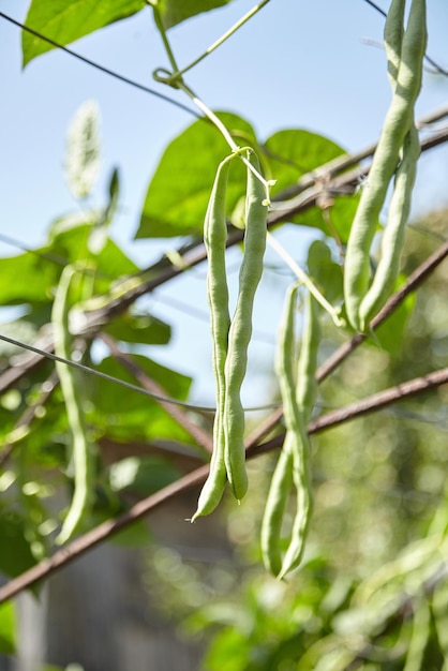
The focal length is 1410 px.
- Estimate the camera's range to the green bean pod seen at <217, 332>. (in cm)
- ~59.2 centimetres
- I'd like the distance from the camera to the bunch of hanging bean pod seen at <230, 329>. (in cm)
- ~57.7 centimetres
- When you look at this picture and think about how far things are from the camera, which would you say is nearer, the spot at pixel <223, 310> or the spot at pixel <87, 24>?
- the spot at pixel <223, 310>
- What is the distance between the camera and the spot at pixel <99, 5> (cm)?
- ~82.8 centimetres
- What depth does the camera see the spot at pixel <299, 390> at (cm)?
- ~74.6 centimetres
